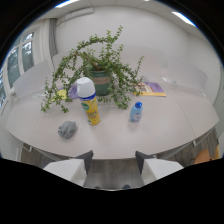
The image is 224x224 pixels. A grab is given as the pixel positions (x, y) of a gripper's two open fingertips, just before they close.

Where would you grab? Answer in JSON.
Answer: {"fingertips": [[74, 91], [96, 85]]}

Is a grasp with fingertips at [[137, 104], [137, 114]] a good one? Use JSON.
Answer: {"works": true}

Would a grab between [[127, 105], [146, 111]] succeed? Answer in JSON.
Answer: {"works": true}

